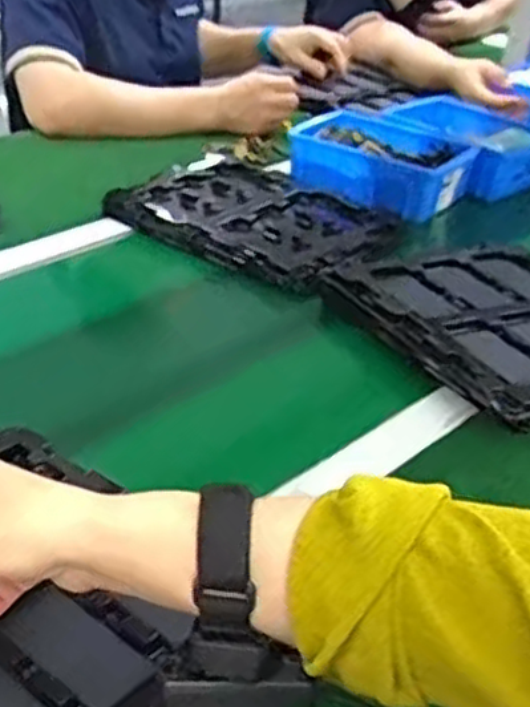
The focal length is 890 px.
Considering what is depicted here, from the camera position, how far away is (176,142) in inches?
50.50

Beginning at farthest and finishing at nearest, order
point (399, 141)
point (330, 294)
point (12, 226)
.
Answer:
point (399, 141) → point (12, 226) → point (330, 294)

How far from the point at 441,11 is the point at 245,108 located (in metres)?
0.686

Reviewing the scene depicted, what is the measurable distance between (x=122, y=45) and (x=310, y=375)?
0.723 meters

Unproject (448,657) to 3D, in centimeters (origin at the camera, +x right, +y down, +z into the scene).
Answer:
(7.1, 11.8, 34.1)

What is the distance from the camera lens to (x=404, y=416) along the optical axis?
0.729 metres

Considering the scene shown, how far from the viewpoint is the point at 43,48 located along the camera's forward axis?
4.148 feet

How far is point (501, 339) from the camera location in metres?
0.813

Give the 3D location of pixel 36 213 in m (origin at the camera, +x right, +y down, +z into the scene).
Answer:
(-0.284, -0.170, 1.129)

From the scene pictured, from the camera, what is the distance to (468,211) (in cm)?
122.0

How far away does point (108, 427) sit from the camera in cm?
92.8

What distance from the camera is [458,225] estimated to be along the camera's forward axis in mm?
1223

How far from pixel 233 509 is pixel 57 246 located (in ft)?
2.141

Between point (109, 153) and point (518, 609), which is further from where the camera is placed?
point (109, 153)

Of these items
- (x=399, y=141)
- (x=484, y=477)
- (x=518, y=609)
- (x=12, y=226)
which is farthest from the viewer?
(x=399, y=141)

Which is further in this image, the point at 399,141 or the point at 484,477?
the point at 399,141

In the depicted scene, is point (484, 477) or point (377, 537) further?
point (484, 477)

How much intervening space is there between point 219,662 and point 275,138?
3.322ft

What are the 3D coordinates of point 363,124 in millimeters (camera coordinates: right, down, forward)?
(119, -282, 1234)

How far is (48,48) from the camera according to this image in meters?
1.261

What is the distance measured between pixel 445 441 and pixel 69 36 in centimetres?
86.2

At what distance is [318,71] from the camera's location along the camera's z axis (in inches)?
62.22

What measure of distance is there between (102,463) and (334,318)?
27.7 cm
